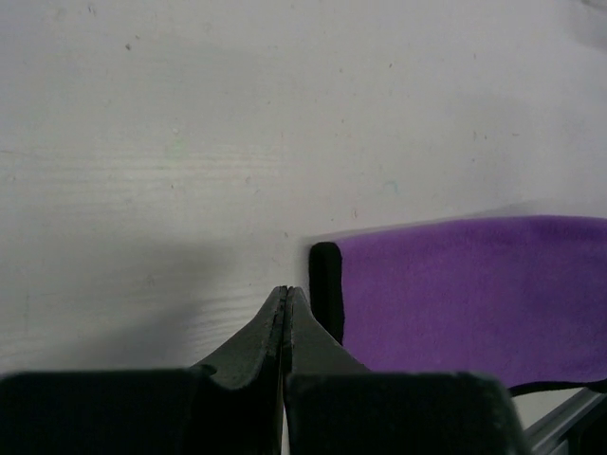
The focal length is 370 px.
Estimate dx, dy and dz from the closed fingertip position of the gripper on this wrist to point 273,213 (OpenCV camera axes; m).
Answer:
(-0.011, -0.033, 0.050)

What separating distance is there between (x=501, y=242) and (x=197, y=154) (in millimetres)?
253

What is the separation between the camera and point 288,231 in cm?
20.4

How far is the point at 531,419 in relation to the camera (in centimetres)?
34.9

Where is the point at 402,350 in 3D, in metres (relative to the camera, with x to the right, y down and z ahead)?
(0.059, 0.076, 0.234)

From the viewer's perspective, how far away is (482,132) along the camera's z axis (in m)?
0.30

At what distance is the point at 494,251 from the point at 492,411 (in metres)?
0.30

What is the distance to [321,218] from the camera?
216mm

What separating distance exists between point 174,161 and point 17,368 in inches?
4.02

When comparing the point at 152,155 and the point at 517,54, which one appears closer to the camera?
the point at 152,155

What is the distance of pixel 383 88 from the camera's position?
0.800 ft

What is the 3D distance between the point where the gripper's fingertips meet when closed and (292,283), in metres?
0.06

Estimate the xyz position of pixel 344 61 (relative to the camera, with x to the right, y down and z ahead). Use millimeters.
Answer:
(22, -104, 226)

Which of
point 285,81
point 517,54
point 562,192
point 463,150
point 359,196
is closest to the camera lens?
point 285,81

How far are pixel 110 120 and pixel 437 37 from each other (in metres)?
0.24

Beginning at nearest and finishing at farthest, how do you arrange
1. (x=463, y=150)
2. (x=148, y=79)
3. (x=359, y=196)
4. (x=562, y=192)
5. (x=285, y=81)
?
(x=148, y=79) < (x=285, y=81) < (x=359, y=196) < (x=463, y=150) < (x=562, y=192)

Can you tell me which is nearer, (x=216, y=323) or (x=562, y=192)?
(x=216, y=323)

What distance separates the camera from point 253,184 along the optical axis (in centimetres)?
19.2

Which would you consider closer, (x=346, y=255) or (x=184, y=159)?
(x=184, y=159)

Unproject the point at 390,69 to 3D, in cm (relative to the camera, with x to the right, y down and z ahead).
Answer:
(5.4, -10.8, 24.7)

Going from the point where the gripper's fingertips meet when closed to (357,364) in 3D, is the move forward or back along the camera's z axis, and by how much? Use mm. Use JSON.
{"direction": "back", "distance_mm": 72}

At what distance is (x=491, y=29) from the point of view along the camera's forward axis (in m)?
0.31

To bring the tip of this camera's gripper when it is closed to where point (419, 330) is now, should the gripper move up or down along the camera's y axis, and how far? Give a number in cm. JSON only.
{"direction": "down", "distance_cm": 4.1}

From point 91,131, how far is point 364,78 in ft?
0.53

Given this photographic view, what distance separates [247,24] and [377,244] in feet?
0.48

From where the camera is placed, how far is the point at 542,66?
1.189 ft

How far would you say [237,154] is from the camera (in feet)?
0.62
